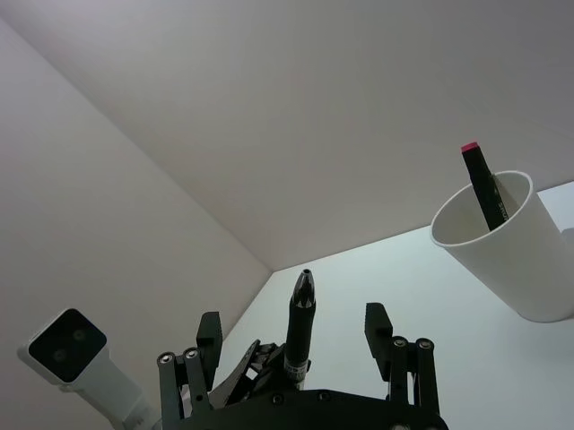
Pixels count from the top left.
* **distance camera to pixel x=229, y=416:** 110 millimetres
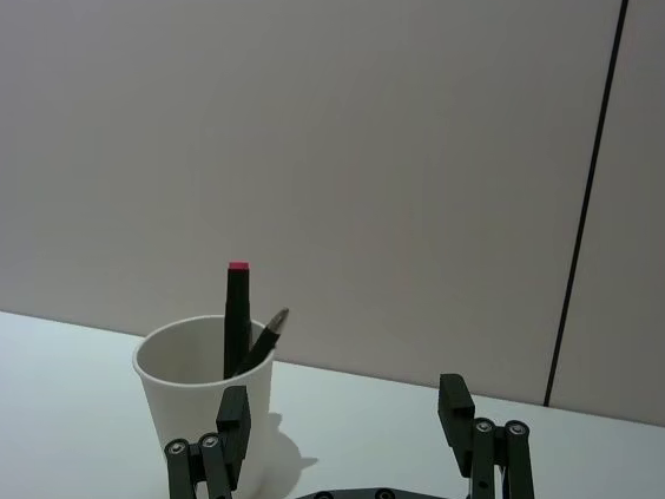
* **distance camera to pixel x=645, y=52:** 308 millimetres
